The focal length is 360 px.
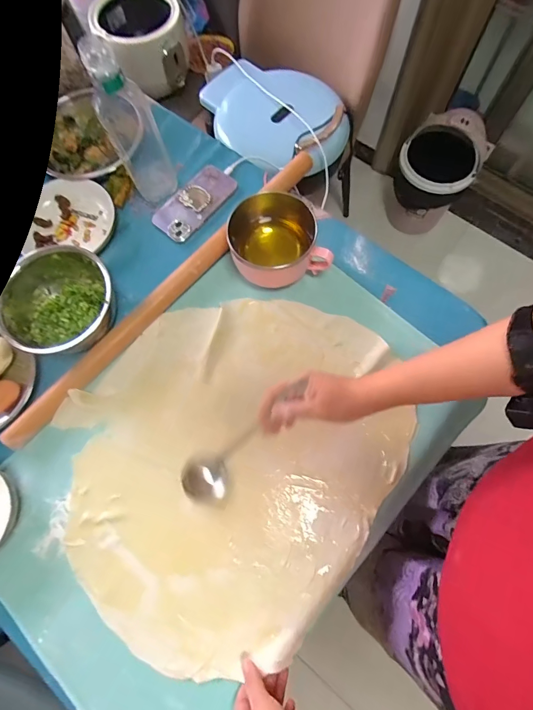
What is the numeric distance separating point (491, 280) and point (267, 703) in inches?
65.36

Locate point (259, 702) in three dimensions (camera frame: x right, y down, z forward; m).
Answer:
(-0.008, 0.379, 0.397)

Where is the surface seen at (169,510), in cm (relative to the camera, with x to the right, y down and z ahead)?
(-13.7, 22.0, 51.7)

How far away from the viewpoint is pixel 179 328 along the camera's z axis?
0.588 meters

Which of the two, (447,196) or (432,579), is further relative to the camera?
(447,196)

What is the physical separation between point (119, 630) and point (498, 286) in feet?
5.664

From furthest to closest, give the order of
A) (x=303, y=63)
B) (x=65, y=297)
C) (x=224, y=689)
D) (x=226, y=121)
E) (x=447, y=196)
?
1. (x=303, y=63)
2. (x=447, y=196)
3. (x=226, y=121)
4. (x=65, y=297)
5. (x=224, y=689)

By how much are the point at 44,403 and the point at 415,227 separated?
1.499 meters

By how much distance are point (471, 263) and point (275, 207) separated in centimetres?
130.7

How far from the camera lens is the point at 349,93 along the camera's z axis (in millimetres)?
1456

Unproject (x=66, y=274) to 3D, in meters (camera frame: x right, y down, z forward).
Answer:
(-0.344, -0.138, 0.625)

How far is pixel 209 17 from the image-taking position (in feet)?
4.296

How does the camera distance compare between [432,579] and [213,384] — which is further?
[213,384]

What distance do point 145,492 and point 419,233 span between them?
1.499 m

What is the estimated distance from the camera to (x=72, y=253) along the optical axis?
568mm

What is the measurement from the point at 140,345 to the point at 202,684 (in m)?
0.472

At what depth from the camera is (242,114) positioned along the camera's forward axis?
3.241 ft

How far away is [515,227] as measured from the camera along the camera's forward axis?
1454 mm

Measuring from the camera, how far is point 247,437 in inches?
21.53

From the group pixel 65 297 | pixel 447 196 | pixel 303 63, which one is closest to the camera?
pixel 65 297

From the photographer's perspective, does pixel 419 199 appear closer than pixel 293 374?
No

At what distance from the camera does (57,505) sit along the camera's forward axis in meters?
0.534

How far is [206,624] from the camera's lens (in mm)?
474
